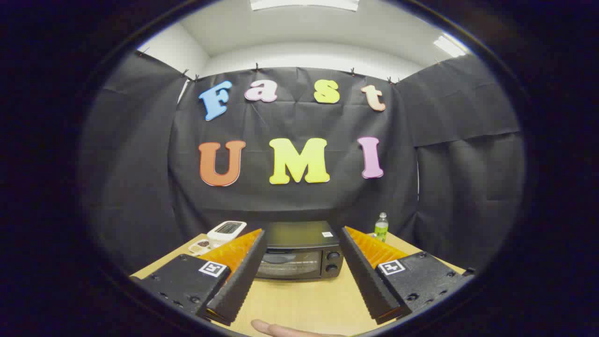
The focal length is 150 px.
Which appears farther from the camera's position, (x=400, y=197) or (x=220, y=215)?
(x=400, y=197)

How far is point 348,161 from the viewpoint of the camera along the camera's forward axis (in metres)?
0.923

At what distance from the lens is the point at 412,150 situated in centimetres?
97.3

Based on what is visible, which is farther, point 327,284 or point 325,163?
point 325,163

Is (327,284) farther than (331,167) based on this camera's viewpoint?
No

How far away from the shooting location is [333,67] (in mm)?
1110

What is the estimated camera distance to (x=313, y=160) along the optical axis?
35.78 inches

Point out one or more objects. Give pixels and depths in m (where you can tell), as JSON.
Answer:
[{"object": "green bottle", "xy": [381, 227], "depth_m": 0.536}, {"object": "small white plate", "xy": [200, 245], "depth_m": 0.522}, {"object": "wooden table", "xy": [299, 299]}, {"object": "black toaster oven", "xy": [299, 252], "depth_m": 0.351}]

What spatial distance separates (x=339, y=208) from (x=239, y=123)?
880 millimetres

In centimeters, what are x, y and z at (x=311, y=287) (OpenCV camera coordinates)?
(2.5, 39.4, 34.2)

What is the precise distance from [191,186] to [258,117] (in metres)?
0.676

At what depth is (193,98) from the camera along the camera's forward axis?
0.875 m

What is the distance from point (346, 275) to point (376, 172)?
737mm

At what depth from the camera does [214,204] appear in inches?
30.77

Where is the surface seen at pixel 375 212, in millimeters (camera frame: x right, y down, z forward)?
(470, 287, 901)

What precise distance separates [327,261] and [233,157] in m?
0.799

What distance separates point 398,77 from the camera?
44.81 inches

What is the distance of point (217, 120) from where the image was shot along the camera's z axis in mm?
891
